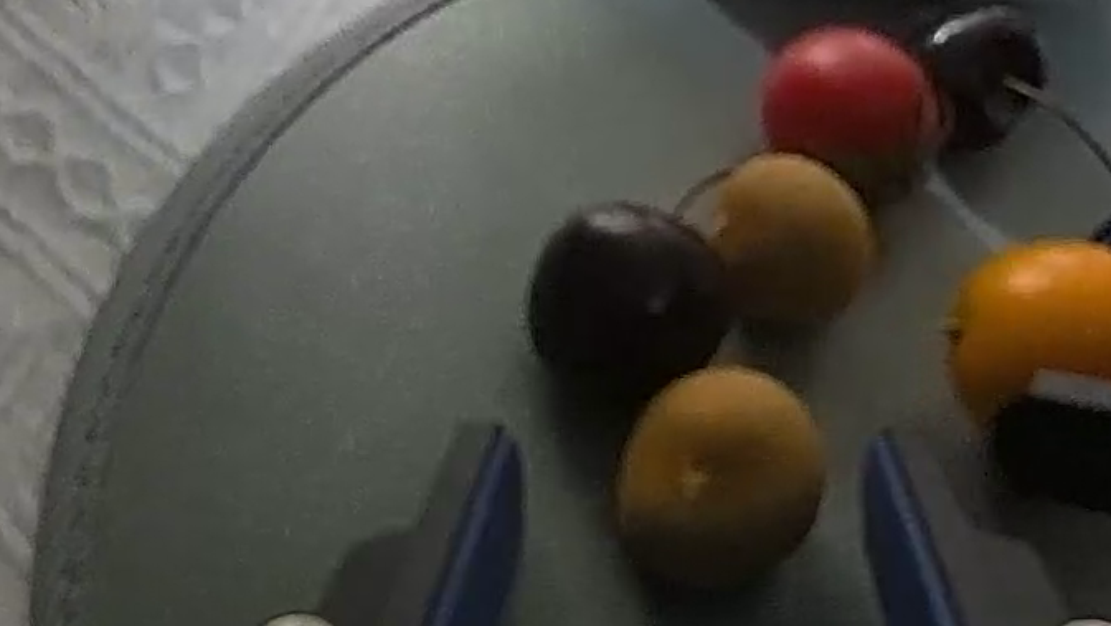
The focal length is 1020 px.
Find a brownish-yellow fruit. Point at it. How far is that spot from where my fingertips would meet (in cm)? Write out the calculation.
Where the fingertips would meet: pixel (680, 470), depth ≈ 13.1 cm
Brownish-yellow fruit: pixel (720, 473), depth ≈ 11.6 cm
Ahead = object depth - fingertip depth = 11.6 - 13.1 = -1.5 cm
Right of the fingertips ≈ 0.5 cm
Down from the fingertips ≈ -0.4 cm
Distance = √(ahead² + right² + down²) = √((-1.5)² + 0.5² + (-0.4)²) = 1.6 cm
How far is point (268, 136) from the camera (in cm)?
16.0
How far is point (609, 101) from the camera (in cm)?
18.2
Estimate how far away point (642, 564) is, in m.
0.123
